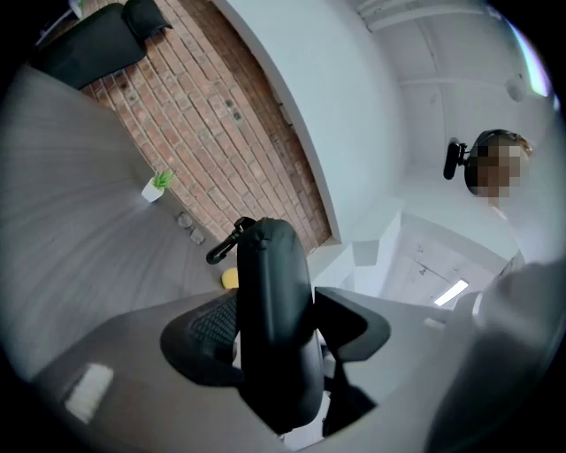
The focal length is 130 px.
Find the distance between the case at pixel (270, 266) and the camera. 9.5 cm
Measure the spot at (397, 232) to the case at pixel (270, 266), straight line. 161.4 cm
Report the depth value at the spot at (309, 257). 107.0 cm
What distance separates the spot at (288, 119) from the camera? 59.3 cm
